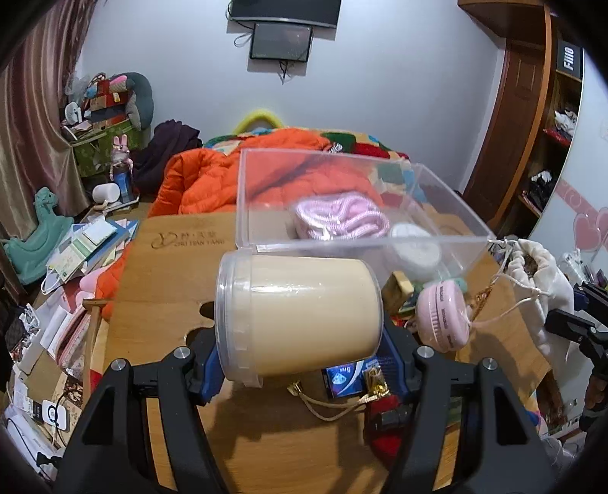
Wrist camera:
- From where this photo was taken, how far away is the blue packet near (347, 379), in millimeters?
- 148 millimeters
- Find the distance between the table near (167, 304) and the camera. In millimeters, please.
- 175 millimeters
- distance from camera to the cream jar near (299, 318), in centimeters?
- 8.3 centimeters
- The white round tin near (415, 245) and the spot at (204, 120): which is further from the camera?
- The spot at (204, 120)
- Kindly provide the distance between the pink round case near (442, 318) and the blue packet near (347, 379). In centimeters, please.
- 8.3 centimeters
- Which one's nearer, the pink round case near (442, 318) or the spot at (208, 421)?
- The spot at (208, 421)
